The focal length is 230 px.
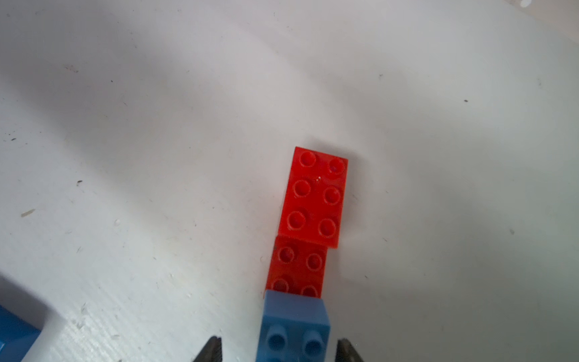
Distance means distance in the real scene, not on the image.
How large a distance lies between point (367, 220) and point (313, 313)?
0.077 meters

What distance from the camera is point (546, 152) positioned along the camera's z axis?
0.645ft

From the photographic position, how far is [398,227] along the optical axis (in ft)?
0.537

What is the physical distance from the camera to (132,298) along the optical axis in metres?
0.132

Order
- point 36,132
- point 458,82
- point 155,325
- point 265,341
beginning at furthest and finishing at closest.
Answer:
point 458,82
point 36,132
point 155,325
point 265,341

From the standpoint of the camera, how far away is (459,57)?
0.715 ft

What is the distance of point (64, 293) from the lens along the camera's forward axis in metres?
0.129

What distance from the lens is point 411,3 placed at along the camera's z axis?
0.233 metres

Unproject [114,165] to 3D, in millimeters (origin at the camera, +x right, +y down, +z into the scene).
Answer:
(-124, -10, 153)

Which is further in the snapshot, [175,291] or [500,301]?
[500,301]

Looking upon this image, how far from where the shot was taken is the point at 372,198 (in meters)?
0.168

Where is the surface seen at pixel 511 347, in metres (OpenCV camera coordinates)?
(0.140, 0.098, 0.149)

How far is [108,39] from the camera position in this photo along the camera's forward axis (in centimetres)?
18.2

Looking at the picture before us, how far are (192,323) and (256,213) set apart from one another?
7.1 cm

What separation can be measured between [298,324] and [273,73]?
17.1 cm

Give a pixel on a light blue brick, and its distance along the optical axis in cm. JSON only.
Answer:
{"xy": [293, 336], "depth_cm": 10.2}

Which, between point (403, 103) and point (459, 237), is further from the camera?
point (403, 103)

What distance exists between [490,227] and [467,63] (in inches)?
5.66
